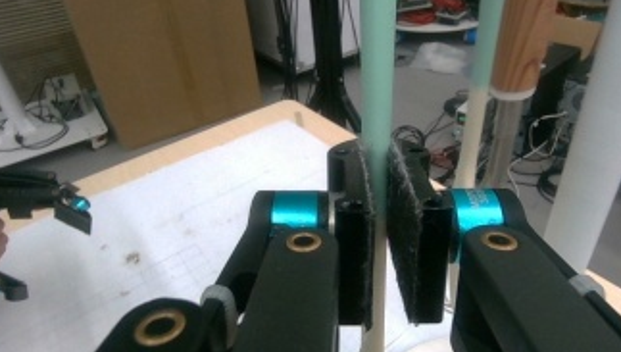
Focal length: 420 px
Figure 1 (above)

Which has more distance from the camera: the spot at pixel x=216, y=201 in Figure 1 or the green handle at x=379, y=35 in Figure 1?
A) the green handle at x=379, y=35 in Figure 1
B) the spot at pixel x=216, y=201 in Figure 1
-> B) the spot at pixel x=216, y=201 in Figure 1
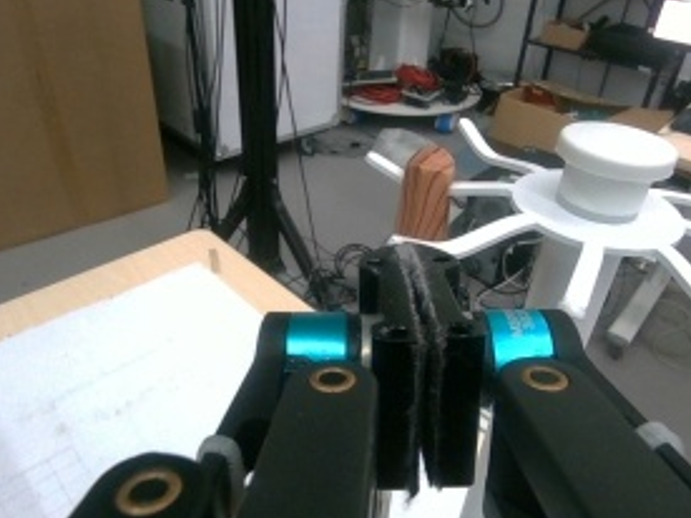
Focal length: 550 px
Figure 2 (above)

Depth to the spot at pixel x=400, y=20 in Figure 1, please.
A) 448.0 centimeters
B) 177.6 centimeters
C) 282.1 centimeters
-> C) 282.1 centimeters
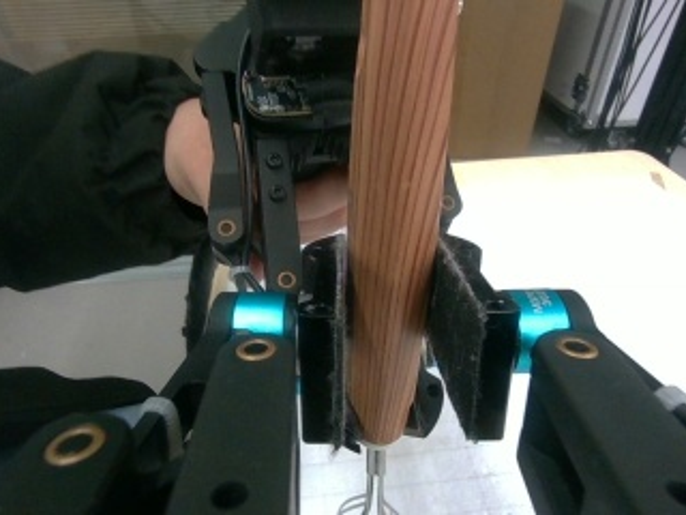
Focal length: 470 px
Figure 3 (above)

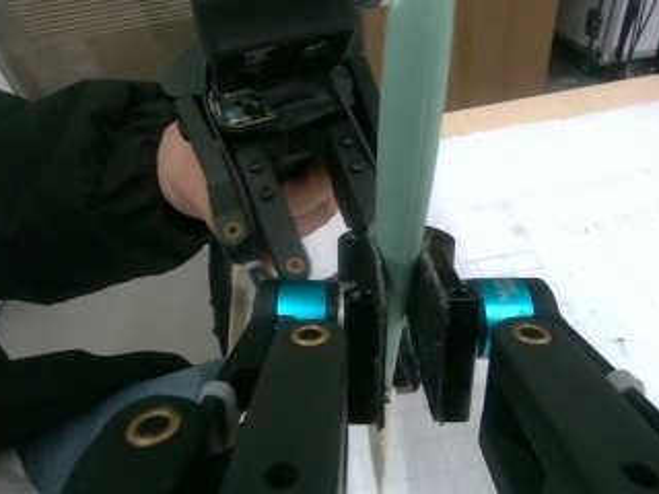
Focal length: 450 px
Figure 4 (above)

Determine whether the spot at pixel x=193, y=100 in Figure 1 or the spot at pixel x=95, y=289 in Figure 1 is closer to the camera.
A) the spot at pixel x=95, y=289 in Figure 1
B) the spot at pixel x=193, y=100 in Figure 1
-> A) the spot at pixel x=95, y=289 in Figure 1
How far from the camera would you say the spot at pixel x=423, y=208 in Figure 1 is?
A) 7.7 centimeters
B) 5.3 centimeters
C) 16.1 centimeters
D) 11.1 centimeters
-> A) 7.7 centimeters
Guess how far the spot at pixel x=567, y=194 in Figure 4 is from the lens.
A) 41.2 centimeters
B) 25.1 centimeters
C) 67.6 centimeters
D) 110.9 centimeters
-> A) 41.2 centimeters
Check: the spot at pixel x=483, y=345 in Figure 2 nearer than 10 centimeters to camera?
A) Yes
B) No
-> A) Yes
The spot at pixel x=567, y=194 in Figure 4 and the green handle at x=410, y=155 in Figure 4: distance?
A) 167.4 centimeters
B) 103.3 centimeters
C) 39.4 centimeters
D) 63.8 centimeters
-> C) 39.4 centimeters
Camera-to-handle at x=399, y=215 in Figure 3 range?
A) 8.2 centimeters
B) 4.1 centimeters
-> A) 8.2 centimeters
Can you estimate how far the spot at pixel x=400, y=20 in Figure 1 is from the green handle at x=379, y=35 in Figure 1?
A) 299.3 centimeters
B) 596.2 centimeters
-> A) 299.3 centimeters
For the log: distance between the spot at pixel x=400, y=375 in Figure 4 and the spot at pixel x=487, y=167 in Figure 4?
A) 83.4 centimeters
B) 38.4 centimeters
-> B) 38.4 centimeters
